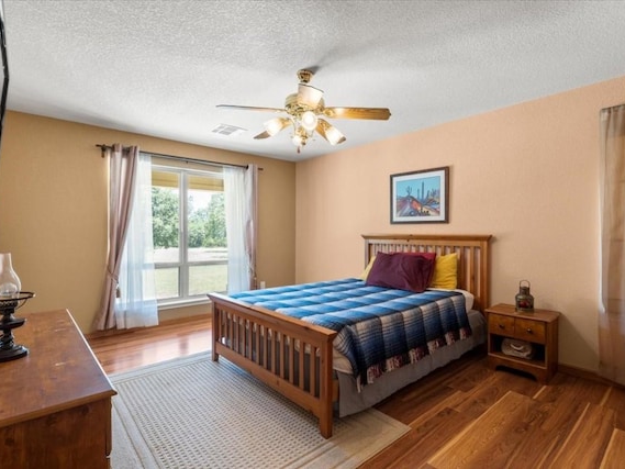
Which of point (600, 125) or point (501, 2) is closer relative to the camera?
point (501, 2)

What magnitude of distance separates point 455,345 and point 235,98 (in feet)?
9.80

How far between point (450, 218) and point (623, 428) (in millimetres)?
2160

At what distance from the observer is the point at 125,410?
226 centimetres

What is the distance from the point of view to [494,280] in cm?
320

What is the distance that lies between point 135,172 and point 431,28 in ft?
11.6

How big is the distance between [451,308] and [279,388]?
5.38 ft

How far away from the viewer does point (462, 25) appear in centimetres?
190

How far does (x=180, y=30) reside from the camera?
2.00 metres

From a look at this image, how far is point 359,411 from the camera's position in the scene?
213 cm

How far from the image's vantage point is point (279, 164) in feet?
17.9

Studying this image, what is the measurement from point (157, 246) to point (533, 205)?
431 cm

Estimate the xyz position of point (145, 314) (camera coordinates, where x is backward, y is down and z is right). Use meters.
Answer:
(-4.03, 0.98, -2.04)

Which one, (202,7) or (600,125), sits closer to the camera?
(202,7)

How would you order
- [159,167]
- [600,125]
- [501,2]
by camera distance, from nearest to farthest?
[501,2] < [600,125] < [159,167]

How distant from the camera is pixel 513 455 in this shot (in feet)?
5.76

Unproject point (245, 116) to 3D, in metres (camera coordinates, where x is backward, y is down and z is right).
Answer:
(-3.44, -1.23, -0.70)

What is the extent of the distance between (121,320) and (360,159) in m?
3.64

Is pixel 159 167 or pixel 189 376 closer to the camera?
pixel 189 376

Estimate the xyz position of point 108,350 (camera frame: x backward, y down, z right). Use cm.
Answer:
(-340, 119, -209)

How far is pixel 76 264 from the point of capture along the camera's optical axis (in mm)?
3719

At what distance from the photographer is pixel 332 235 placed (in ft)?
16.4

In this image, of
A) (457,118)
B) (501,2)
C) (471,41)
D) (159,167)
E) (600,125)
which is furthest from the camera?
(159,167)
